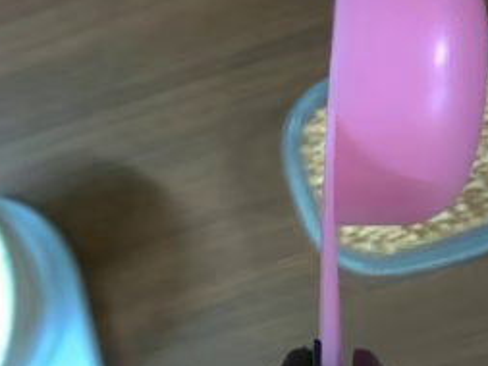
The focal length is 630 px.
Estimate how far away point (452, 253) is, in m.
0.334
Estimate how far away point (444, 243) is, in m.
0.334
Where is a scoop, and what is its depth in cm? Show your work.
Location: (409, 33)
Opposite edges: (324, 180), (459, 189)
Span in the image = √((459 − 324)² + (189 − 180)²) = 135 px
Real span ≈ 2.8 cm
Depth = focal length × real span / span in the image = 630 × 2.8 / 135 = 13.1 cm
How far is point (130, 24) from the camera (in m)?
0.458
